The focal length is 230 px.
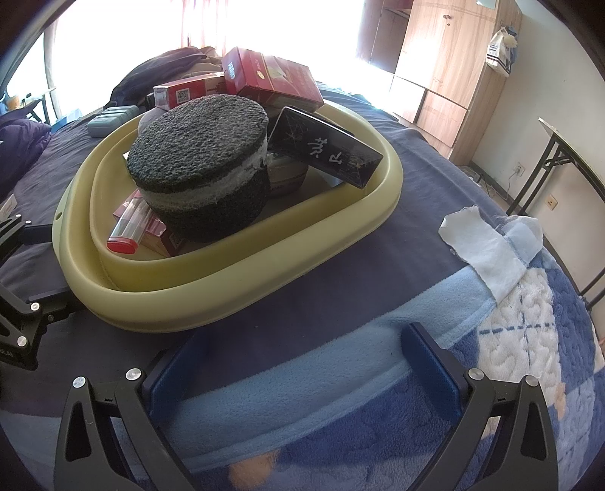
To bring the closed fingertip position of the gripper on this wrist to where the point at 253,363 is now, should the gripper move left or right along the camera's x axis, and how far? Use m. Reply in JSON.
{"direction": "left", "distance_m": 0.030}

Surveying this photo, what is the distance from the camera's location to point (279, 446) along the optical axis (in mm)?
94

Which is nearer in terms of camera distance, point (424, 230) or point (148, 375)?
point (148, 375)

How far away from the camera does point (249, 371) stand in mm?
120

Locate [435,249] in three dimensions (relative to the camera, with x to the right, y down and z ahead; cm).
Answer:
(11.0, -0.8, 17.5)

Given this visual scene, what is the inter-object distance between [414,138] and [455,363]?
1.107 ft

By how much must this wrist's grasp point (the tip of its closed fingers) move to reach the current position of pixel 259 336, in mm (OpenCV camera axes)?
(-28, 9, 4)

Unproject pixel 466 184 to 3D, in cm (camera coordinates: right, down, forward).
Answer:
(21.0, -9.7, 24.2)

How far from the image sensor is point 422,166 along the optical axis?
9.85 inches

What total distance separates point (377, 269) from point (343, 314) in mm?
44

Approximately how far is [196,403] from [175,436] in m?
0.026

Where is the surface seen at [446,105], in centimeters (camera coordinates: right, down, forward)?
(99.8, -108.1, 116.4)

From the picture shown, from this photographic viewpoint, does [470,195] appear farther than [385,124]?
No

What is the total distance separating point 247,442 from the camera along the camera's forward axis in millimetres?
93

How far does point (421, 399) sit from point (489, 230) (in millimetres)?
181

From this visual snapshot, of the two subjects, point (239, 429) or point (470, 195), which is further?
point (470, 195)

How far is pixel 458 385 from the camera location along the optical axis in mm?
68

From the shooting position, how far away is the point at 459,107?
3.557 ft

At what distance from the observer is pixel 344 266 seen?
0.547 ft

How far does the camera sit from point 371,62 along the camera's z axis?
1.440 m

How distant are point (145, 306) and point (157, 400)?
3.8 cm

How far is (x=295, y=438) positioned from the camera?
97mm

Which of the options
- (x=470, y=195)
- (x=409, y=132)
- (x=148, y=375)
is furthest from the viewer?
(x=409, y=132)

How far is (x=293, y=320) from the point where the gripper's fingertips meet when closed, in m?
0.014

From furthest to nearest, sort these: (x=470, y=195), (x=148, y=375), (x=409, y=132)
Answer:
(x=409, y=132) > (x=470, y=195) > (x=148, y=375)

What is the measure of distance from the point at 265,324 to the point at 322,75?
94.77 inches

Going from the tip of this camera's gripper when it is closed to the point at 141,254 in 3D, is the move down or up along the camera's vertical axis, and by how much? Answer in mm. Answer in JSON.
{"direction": "up", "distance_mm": 39}
